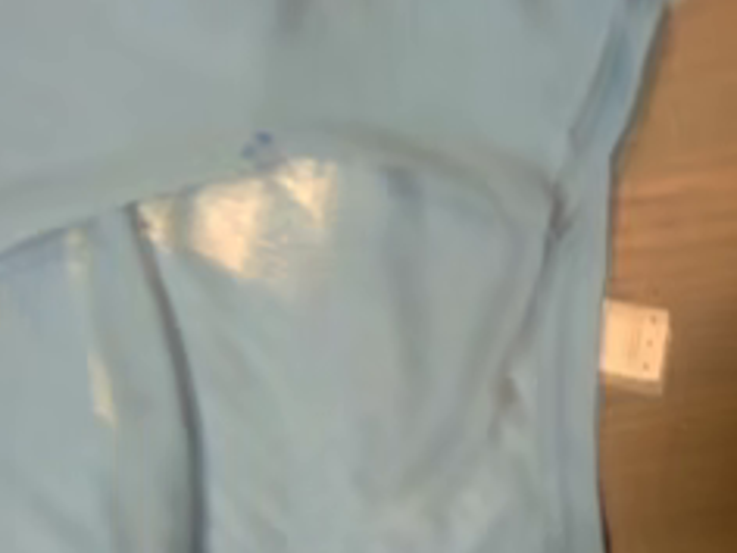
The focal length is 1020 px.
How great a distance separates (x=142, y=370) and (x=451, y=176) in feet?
0.494

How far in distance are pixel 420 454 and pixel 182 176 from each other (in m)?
0.143

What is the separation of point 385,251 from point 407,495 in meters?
0.094

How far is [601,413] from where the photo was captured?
364mm

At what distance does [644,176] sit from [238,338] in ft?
0.554

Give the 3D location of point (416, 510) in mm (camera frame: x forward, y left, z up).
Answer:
(387, -19, -91)

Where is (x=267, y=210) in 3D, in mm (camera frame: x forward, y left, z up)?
(403, 38, 24)

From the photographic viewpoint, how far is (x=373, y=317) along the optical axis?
15.38 inches

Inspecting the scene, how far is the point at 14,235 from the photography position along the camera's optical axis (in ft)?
1.440

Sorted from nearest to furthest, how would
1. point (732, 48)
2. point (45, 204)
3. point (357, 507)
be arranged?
point (732, 48), point (357, 507), point (45, 204)

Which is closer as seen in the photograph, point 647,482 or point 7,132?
point 647,482

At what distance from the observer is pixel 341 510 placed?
39.8 cm

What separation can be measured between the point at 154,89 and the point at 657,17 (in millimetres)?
193

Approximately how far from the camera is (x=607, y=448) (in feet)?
1.193

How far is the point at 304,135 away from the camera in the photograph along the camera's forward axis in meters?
0.396

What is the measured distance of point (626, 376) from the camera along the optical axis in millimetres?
361

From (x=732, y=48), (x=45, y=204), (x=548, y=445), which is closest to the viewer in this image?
(x=732, y=48)

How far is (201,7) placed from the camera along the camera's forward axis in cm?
40.7

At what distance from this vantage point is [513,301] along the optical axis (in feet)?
1.224

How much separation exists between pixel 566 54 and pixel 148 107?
0.165 m

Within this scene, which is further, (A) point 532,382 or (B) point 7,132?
(B) point 7,132

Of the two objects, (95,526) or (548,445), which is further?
(95,526)

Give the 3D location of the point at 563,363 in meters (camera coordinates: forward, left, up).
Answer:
(0.367, -0.072, -0.032)
